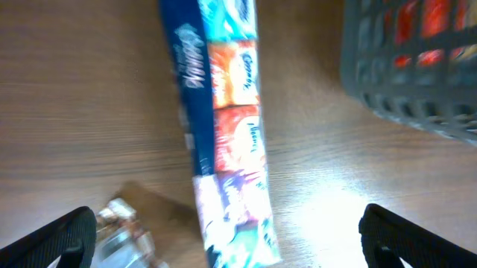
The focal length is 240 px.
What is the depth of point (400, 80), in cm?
17.8
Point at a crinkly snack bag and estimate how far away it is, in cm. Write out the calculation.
Pixel: (234, 56)
Opposite edges: (232, 41), (238, 104)
Apparent size = sqrt((238 - 232)^2 + (104 - 41)^2) = 63 px
Real size: about 5.1 cm
Depth = focal length * real size / apparent size = 240 * 5.1 / 63 = 19.4 cm
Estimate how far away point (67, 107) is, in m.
0.231
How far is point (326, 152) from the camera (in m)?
0.296
